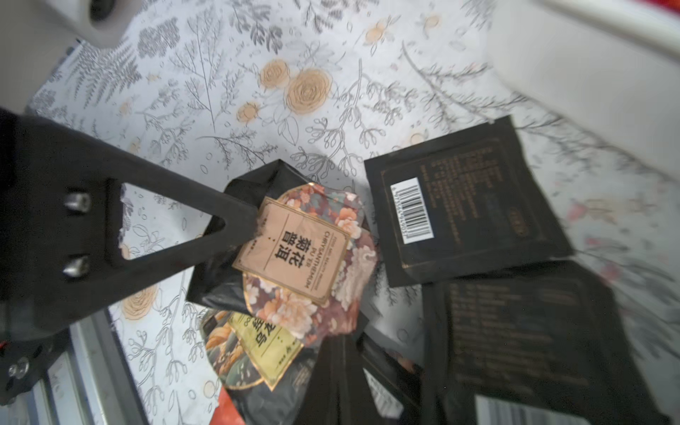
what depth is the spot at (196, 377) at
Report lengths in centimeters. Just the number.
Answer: 16.0
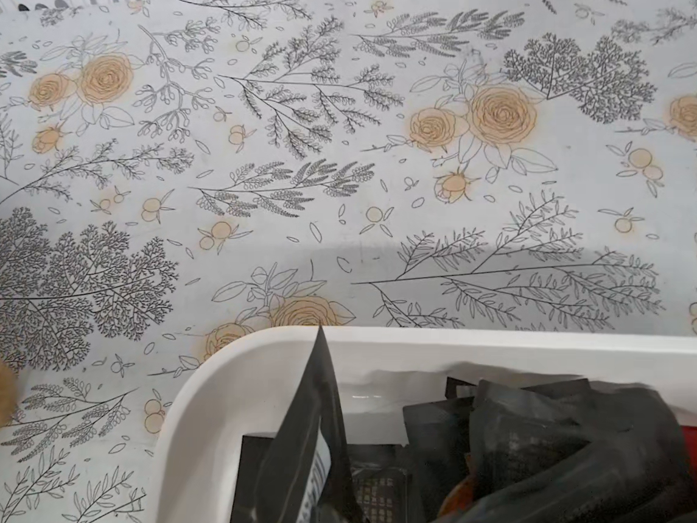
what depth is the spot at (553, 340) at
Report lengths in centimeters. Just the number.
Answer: 15.4
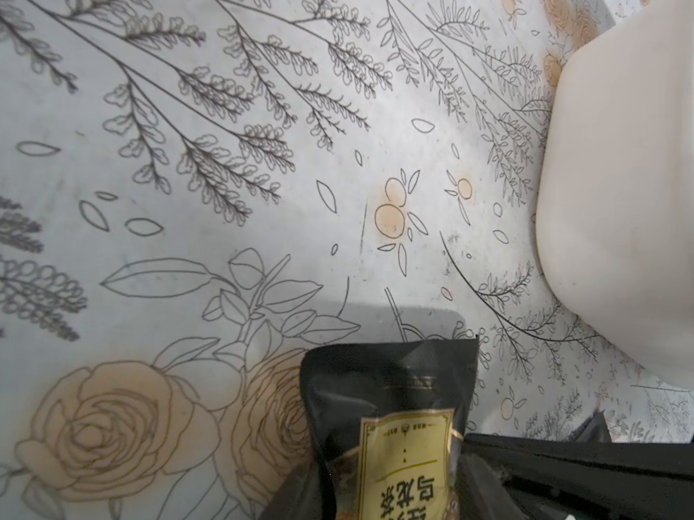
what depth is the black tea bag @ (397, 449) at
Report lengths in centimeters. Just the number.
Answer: 10.2
